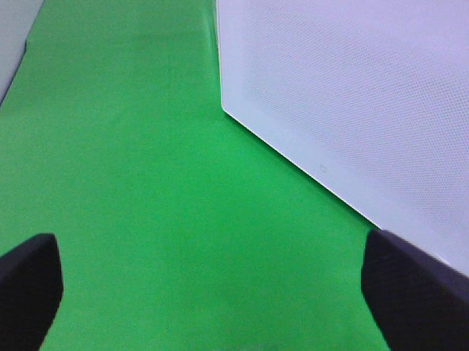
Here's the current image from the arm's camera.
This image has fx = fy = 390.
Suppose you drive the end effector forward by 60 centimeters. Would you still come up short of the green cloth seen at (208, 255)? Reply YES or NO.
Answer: NO
